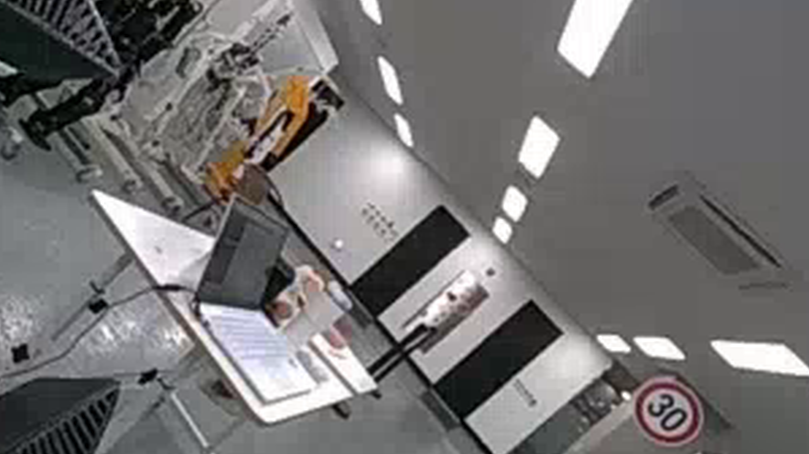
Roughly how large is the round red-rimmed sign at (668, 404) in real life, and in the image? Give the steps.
True size ~ 47.4 cm
Edge pixels: (668, 376), (668, 444)
Size in pixels = 444 - 376 = 68 px
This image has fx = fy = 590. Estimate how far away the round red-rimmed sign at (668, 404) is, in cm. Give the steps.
Distance from the camera = focal length * true size / size in pixels = 590 * 47.4 / 68 = 411.3 cm
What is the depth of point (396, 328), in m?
9.27
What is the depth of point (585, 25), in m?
3.19
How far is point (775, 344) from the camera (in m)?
4.27
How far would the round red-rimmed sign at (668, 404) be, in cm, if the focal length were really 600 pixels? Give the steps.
Distance from the camera = focal length * true size / size in pixels = 600 * 47.4 / 68 = 418.2 cm
